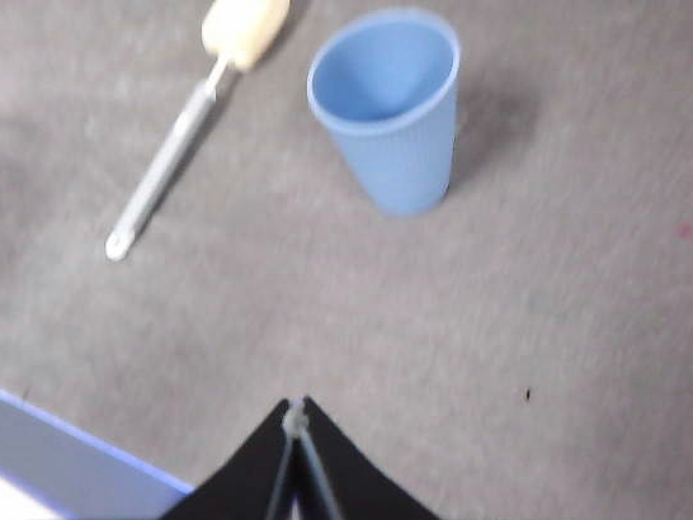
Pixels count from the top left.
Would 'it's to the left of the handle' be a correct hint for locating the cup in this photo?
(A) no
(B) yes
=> A
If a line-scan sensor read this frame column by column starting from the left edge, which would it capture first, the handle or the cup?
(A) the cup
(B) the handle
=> B
